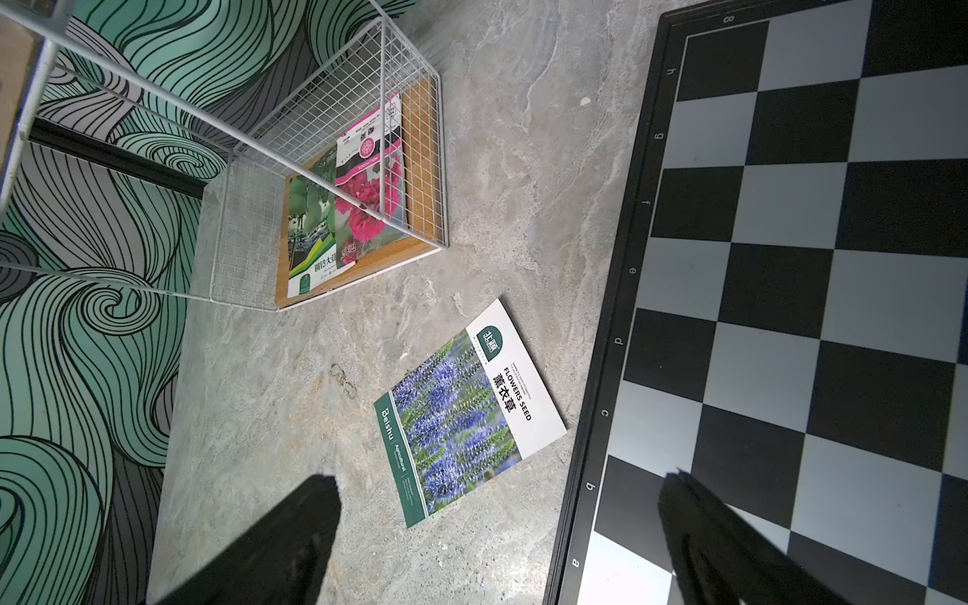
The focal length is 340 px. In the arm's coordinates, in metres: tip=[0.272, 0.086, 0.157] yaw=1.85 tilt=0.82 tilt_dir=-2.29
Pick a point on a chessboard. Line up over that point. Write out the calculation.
Chessboard: at (778, 374)
Going straight down, the gripper lands at: (599, 430)
Offset right in the image ≈ 0.085 m
Offset up in the image ≈ 0.031 m
Image right, in the arm's axes = (cos(yaw), sin(yaw)) = (cos(1.85), sin(1.85)) = (-0.276, 0.961)
Image up, in the arm's axes = (-sin(yaw), cos(yaw)) = (-0.961, -0.276)
Move = offset right × image right + offset up × image up = 0.085 × (-0.276, 0.961) + 0.031 × (-0.961, -0.276) = (-0.053, 0.073) m
New position = tip + move = (0.272, 0.086) + (-0.053, 0.073) = (0.219, 0.159) m
Distance to move = √((-0.053)² + 0.073²) = 0.090 m
Lined up before the move (within 0.02 m)? 0.090 ≥ 0.02, so no
